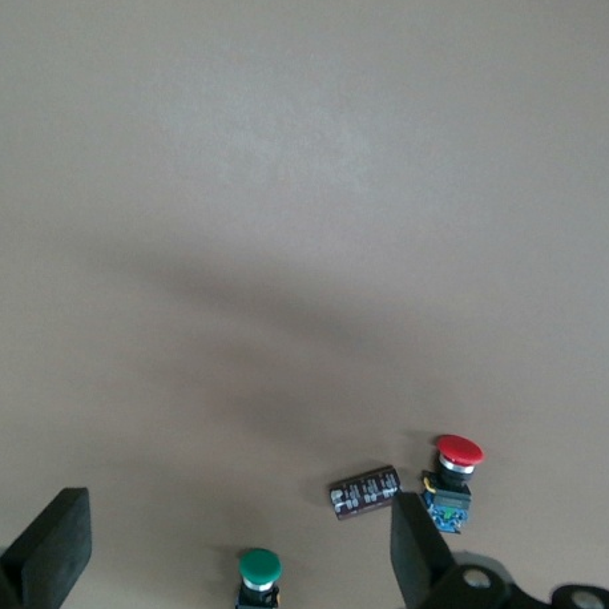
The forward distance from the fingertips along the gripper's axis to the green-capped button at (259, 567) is 27.7 centimetres.
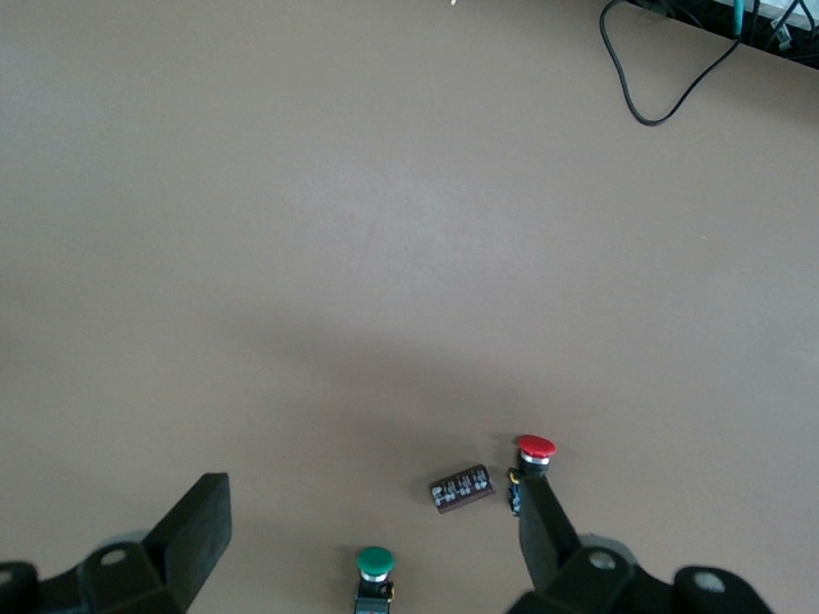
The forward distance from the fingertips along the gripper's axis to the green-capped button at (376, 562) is 32.1 centimetres.
